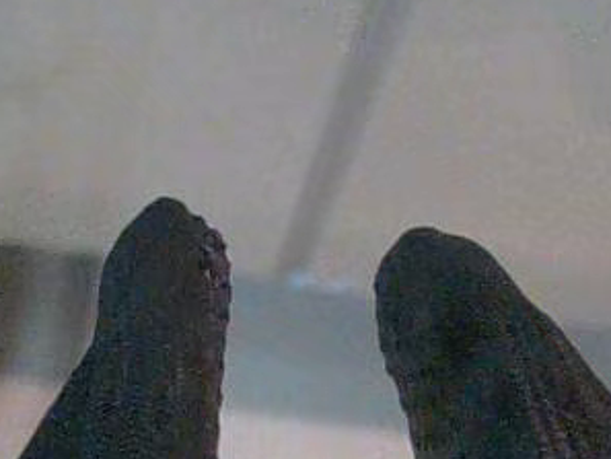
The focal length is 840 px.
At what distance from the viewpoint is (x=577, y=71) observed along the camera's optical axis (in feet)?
1.017

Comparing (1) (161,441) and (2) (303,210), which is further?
(2) (303,210)

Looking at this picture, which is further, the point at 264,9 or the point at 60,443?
the point at 264,9

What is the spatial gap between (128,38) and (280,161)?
11.5cm

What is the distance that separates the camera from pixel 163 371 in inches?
2.74

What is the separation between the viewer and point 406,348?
0.090m

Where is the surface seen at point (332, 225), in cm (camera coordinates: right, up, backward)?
(1.5, 0.2, -49.9)

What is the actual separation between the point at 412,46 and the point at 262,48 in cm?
5.9

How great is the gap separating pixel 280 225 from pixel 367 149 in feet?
0.429

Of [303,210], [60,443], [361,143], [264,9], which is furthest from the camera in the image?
[303,210]

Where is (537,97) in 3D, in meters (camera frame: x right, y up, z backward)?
(0.090, 0.051, -0.332)

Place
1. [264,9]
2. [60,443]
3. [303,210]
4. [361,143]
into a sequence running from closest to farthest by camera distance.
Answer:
[60,443]
[264,9]
[361,143]
[303,210]

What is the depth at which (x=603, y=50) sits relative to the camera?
0.296 meters

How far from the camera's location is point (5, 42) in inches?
13.80

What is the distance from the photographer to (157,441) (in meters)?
0.063

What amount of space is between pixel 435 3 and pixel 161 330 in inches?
9.21

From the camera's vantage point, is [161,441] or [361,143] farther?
[361,143]

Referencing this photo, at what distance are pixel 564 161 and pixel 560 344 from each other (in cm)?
31.7

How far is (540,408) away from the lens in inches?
2.67

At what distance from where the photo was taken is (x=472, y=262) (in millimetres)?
89

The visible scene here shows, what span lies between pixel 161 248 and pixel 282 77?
264mm

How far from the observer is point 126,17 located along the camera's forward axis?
320 millimetres

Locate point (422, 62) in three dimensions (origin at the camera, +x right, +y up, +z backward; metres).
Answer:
(0.044, 0.063, -0.320)
